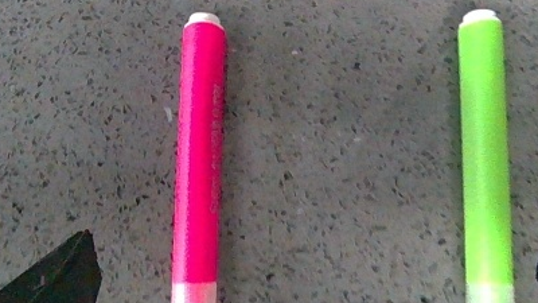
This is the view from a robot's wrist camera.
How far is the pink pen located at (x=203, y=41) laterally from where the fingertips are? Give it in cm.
left by 3.1 centimetres
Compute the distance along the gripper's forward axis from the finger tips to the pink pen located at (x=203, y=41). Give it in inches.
4.2 inches
